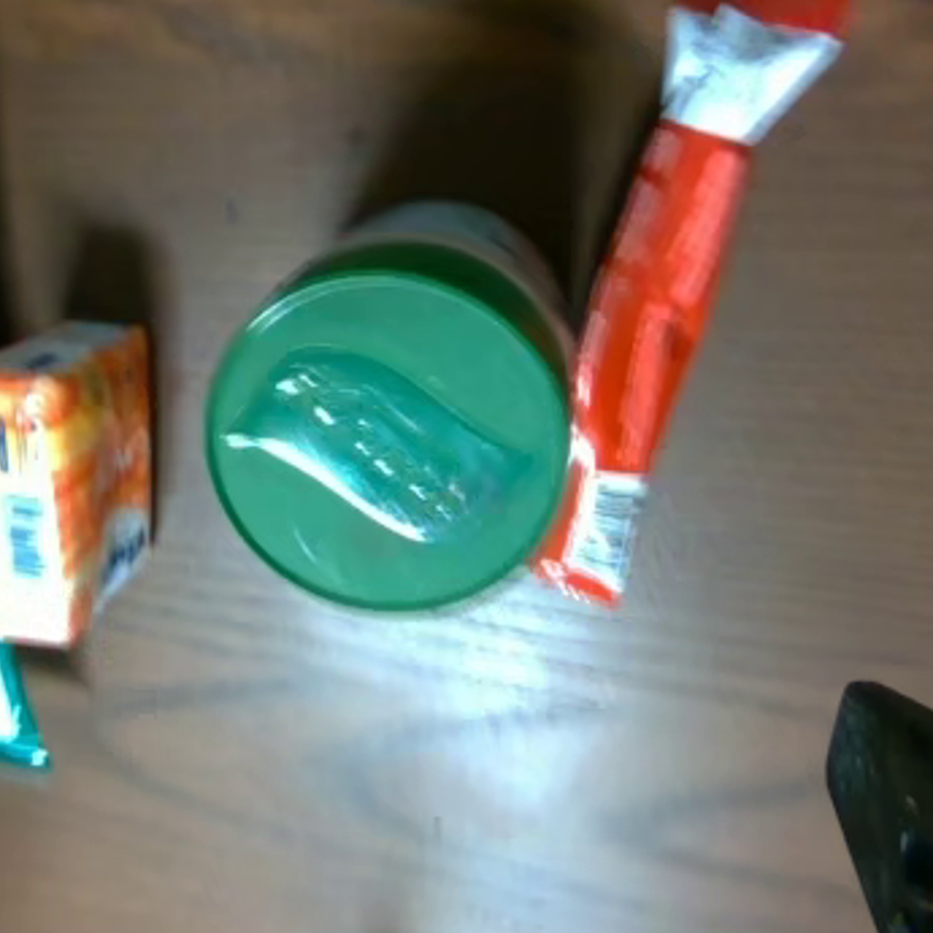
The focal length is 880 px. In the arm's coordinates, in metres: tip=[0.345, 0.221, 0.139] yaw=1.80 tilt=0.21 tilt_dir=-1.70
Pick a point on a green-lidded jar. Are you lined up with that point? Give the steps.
Green-lidded jar: at (388, 417)
Where the gripper would land: (440, 526)
Error right in the image ≈ -0.010 m
Error up in the image ≈ 0.019 m
Image right, in the arm's axes = (cos(yaw), sin(yaw)) = (cos(1.80), sin(1.80)) = (-0.227, 0.974)
Image up, in the arm's axes = (-sin(yaw), cos(yaw)) = (-0.974, -0.227)
Move = error right × image right + error up × image up = -0.010 × (-0.227, 0.974) + 0.019 × (-0.974, -0.227) = (-0.016, -0.014) m
Goal = tip + move = (0.345, 0.221) + (-0.016, -0.014) = (0.329, 0.207) m
Distance to move = √((-0.016)² + (-0.014)²) = 0.021 m
Lined up (within 0.02 m)? 0.021 ≥ 0.02, so no
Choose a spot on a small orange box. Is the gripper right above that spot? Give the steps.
Small orange box: at (58, 393)
Where the gripper would land: (440, 526)
Error right in the image ≈ -0.096 m
Error up in the image ≈ 0.008 m
Image right, in the arm's axes = (cos(yaw), sin(yaw)) = (cos(1.80), sin(1.80)) = (-0.227, 0.974)
Image up, in the arm's axes = (-sin(yaw), cos(yaw)) = (-0.974, -0.227)
Move = error right × image right + error up × image up = -0.096 × (-0.227, 0.974) + 0.008 × (-0.974, -0.227) = (0.014, -0.095) m
Goal = tip + move = (0.345, 0.221) + (0.014, -0.095) = (0.359, 0.126) m
Distance to move = √(0.014² + (-0.095)²) = 0.096 m
Lined up (within 0.02 m)? 0.096 ≥ 0.02, so no
